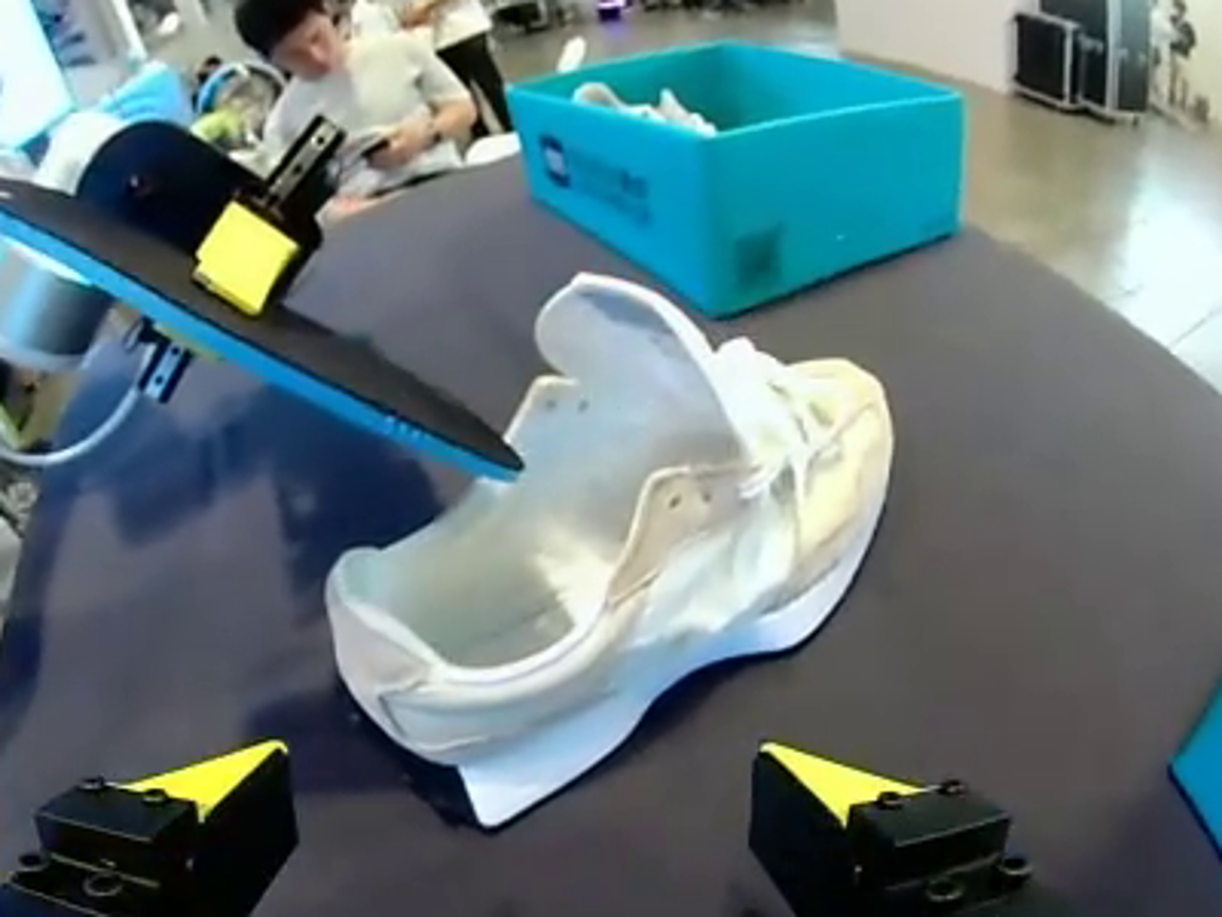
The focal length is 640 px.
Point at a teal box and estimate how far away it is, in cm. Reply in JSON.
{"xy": [832, 166], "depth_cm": 37.6}
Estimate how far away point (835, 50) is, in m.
3.68
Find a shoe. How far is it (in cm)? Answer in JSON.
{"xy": [682, 527], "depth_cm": 20.6}
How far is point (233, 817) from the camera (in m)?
0.08
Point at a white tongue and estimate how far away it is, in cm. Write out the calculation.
Location: (615, 337)
Edges: (560, 291), (751, 449)
Apparent span = √((751 - 560)² + (449 - 291)²) = 248 px
True span ≈ 8.1 cm
Depth = focal length · true span / apparent span = 640 · 8.1 / 248 = 20.9 cm
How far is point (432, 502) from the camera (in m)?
0.39
